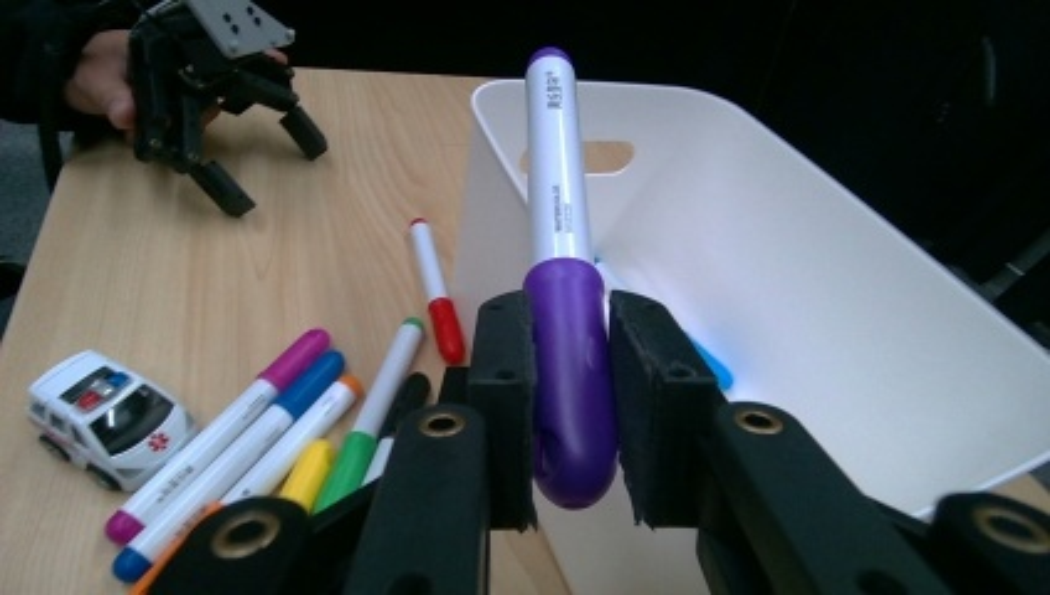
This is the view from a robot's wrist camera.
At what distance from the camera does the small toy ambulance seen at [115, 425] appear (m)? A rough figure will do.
0.23 meters from the camera.

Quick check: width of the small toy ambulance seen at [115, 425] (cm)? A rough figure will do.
4 centimeters

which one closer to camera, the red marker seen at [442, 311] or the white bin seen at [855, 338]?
That would be the white bin.

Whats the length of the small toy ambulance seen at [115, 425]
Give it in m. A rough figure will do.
Probably 0.06 meters.

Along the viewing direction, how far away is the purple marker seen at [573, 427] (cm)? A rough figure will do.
It's 9 centimeters away.

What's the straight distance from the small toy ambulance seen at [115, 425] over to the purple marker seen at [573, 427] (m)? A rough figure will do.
It's about 0.24 meters.

